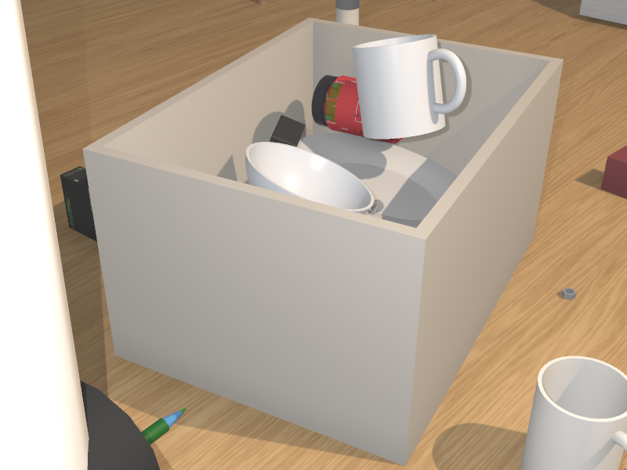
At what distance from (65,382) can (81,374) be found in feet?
1.412

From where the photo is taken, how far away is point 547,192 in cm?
108.1

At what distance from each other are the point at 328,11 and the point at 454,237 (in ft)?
3.933

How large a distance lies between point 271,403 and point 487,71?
43.3 centimetres

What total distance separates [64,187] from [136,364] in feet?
0.915

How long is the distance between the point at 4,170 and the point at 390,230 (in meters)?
0.328

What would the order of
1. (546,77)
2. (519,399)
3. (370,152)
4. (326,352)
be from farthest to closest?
1. (370,152)
2. (546,77)
3. (519,399)
4. (326,352)

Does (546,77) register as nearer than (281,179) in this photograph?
No

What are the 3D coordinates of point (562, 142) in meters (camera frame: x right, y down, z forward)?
(0.360, -0.133, 1.207)

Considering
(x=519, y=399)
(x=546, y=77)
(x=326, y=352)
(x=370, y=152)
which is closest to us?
(x=326, y=352)

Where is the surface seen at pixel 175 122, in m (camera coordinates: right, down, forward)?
(-0.128, -0.104, 0.775)

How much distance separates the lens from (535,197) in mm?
930

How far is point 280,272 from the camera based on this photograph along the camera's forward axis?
647 mm

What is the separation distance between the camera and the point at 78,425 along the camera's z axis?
0.387 m

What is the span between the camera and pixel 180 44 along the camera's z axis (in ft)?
5.130

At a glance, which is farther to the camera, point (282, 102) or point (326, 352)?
point (282, 102)

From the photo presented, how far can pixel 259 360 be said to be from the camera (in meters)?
0.708

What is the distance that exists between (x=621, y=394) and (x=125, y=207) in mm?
425

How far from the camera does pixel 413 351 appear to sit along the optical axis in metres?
0.622

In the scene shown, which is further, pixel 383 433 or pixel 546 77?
pixel 546 77

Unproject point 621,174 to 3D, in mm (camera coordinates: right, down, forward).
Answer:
(391, -77, 1059)

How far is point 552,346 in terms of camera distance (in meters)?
0.816

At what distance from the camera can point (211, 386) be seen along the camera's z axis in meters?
0.755
